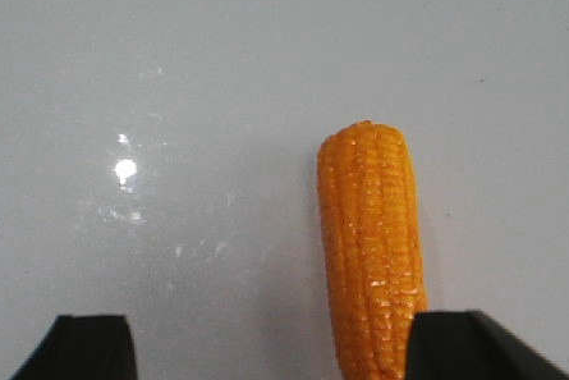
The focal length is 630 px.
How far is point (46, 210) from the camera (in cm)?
32.5
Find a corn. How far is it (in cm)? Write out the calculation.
Pixel: (368, 205)
Opposite edges: (329, 285), (421, 276)
Apparent size = sqrt((421 - 329)^2 + (285 - 276)^2) = 92 px
Real size ≈ 3.8 cm
Distance = focal length * real size / apparent size = 630 * 3.8 / 92 = 26.0 cm
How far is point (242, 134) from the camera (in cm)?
34.0
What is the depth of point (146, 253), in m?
0.312
